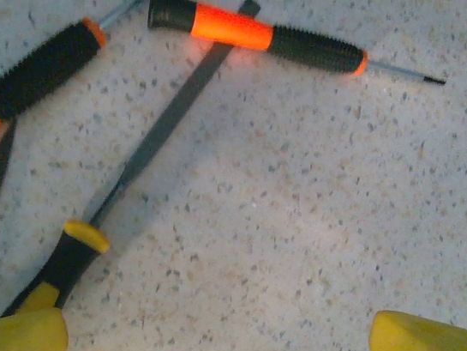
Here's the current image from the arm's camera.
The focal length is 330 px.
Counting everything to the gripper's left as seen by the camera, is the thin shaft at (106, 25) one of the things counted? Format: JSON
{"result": "yes"}
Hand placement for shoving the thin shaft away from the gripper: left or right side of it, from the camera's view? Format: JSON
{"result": "right"}
